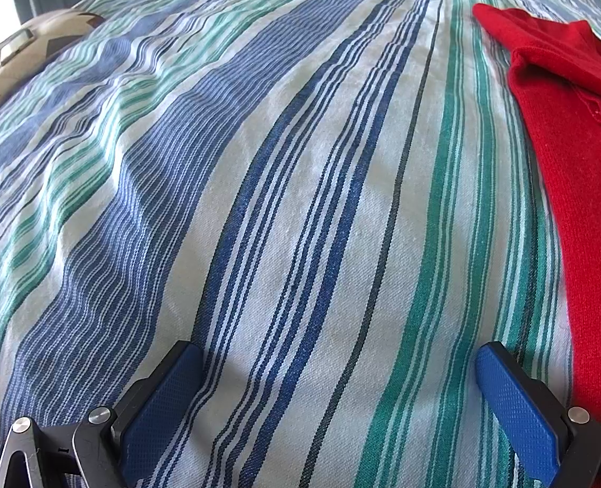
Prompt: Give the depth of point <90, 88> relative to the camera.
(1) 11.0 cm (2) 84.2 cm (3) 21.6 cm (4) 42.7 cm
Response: (3) 21.6 cm

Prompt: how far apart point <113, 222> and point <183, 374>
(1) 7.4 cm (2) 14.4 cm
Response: (1) 7.4 cm

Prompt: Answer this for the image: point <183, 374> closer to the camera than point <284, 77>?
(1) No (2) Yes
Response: (2) Yes

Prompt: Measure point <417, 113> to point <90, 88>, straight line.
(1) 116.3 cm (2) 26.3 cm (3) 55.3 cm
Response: (2) 26.3 cm

